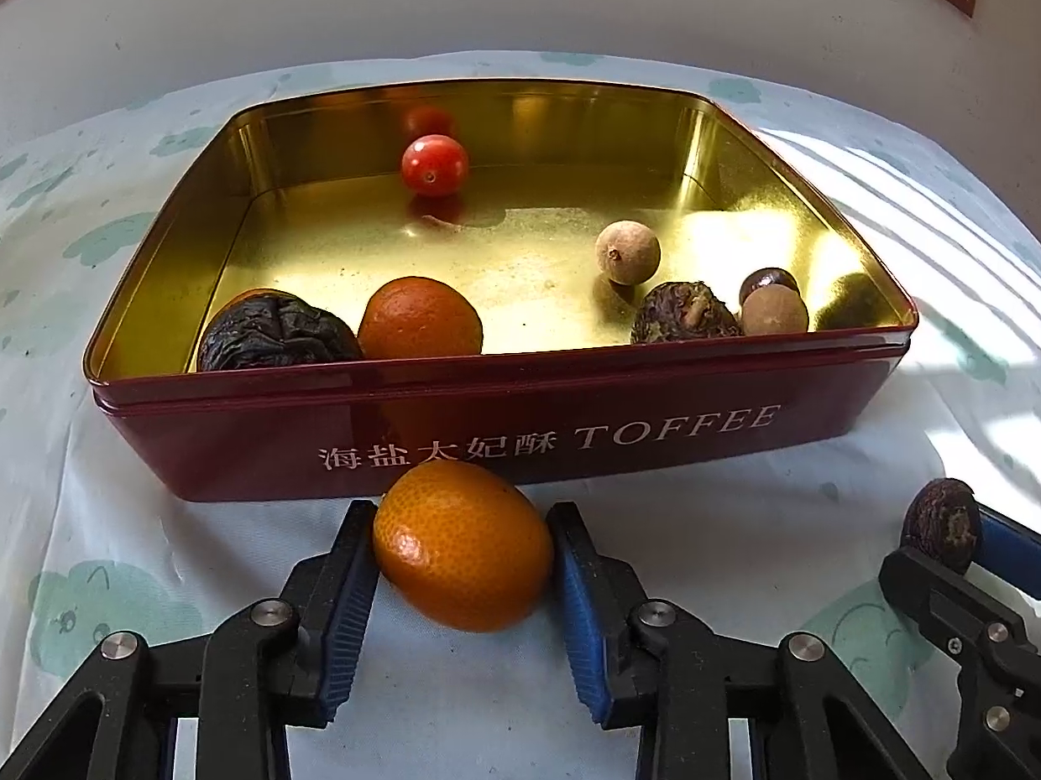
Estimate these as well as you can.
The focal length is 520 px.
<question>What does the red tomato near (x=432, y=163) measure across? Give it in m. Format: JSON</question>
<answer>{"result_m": 0.029}</answer>
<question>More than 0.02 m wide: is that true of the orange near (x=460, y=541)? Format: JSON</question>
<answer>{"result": true}</answer>
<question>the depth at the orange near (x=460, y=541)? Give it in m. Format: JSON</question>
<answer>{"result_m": 0.095}</answer>
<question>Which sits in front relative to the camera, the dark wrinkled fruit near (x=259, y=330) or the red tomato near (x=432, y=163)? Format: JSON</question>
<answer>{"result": "dark wrinkled fruit"}</answer>
